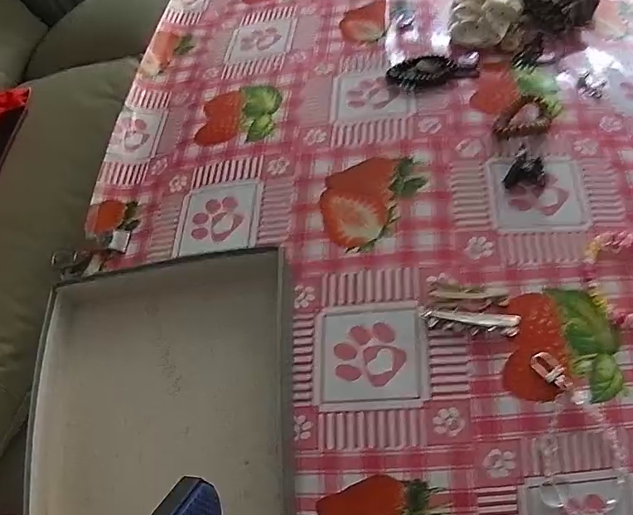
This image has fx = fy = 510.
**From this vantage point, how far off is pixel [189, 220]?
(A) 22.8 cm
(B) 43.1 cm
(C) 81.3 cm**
B

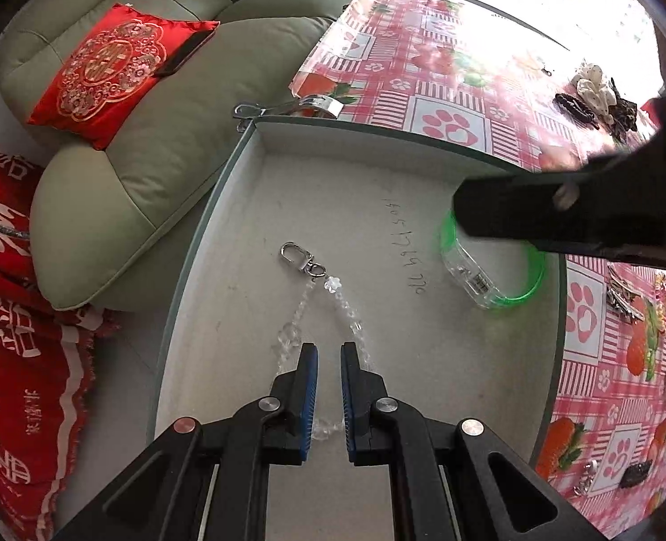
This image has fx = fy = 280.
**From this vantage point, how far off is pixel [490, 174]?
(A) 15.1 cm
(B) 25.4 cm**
A

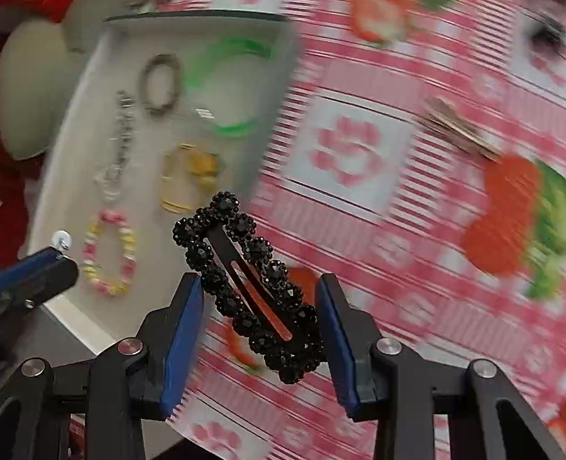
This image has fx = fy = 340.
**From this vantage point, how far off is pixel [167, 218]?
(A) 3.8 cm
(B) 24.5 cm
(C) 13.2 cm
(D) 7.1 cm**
B

